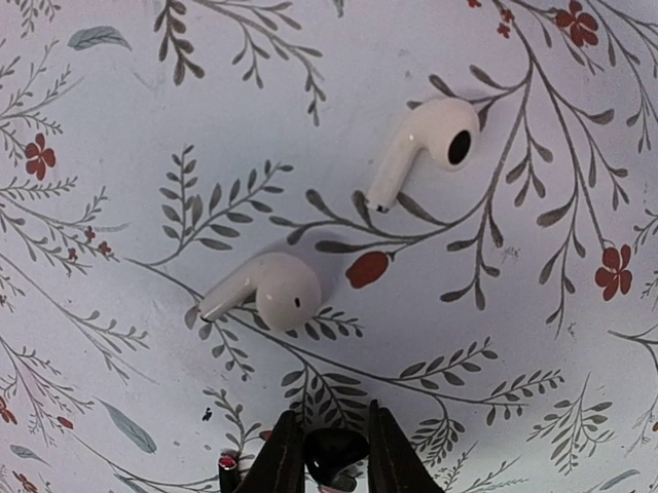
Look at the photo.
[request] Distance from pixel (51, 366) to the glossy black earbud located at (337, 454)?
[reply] around 10.3 cm
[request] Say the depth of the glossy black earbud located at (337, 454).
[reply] around 8.6 cm
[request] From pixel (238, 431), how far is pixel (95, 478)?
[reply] around 8.6 cm
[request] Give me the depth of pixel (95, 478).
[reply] around 10.5 cm
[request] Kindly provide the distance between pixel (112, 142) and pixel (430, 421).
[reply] around 12.0 cm
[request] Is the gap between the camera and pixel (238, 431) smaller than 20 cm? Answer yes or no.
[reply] yes
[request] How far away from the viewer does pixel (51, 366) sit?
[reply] around 9.3 cm
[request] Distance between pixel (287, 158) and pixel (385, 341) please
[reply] around 5.2 cm
